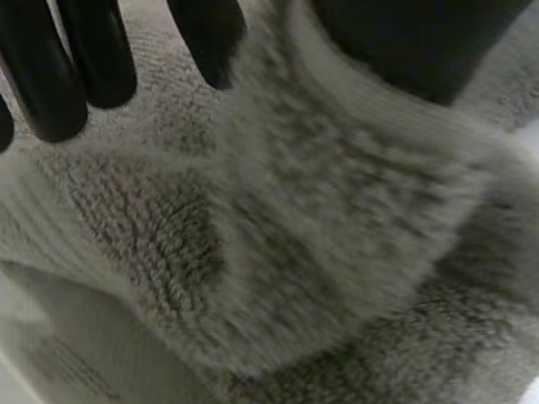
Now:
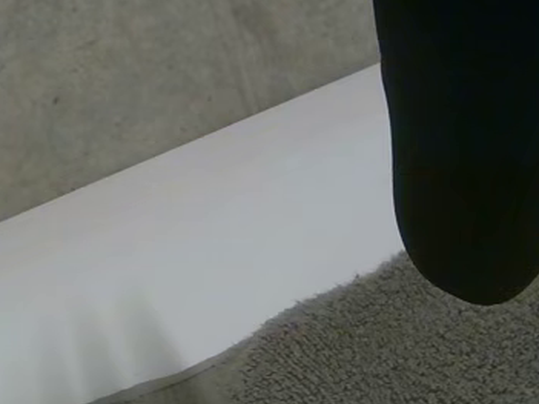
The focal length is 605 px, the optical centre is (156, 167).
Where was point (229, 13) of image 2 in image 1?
out of view
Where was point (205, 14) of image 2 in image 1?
out of view
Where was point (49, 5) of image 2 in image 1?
out of view
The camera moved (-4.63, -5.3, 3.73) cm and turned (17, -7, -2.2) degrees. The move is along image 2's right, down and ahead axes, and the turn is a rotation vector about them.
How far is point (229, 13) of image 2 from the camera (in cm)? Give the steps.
In image 1: out of view, so can't triangulate
Estimated depth ≈ 67.3 cm
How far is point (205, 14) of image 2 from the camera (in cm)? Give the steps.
In image 1: out of view, so can't triangulate
Estimated depth ≈ 66.7 cm
